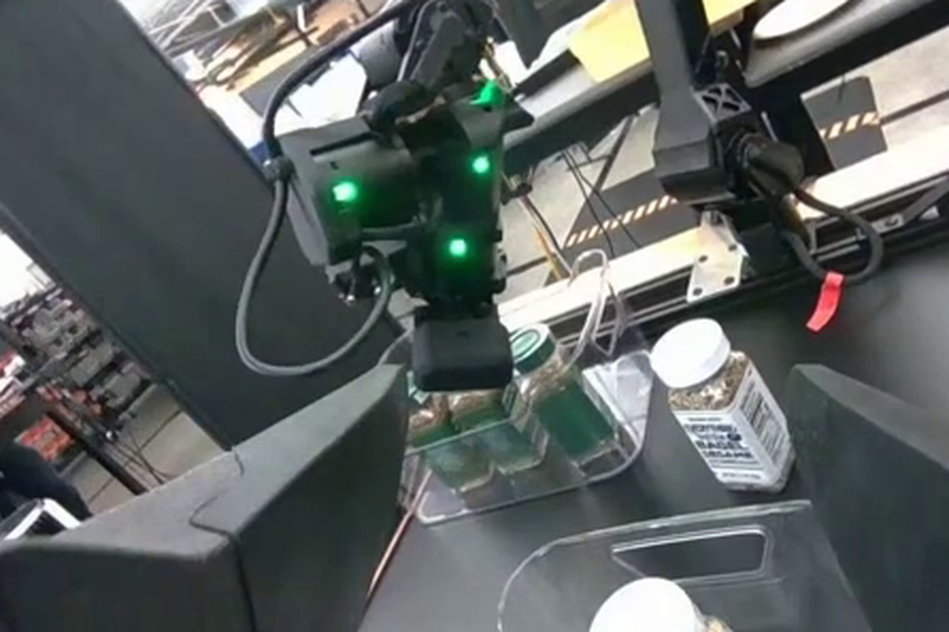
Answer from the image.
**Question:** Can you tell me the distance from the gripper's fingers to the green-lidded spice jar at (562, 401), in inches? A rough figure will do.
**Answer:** Approx. 16 inches

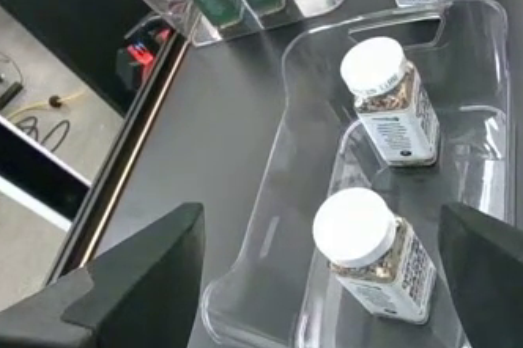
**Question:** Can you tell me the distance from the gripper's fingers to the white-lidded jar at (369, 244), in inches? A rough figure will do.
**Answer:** Approx. 7 inches

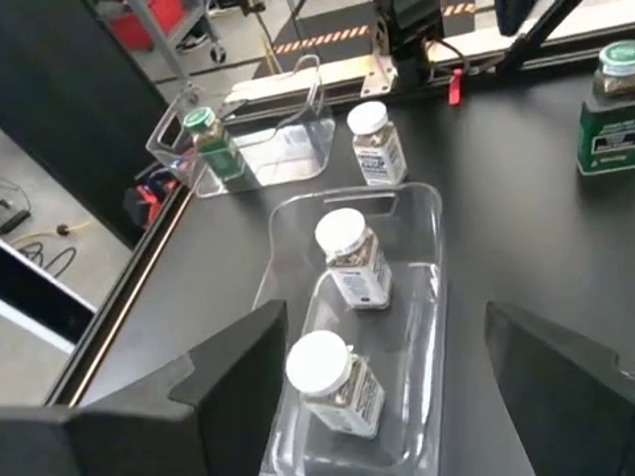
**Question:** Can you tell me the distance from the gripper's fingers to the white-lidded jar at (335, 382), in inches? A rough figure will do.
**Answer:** Approx. 8 inches

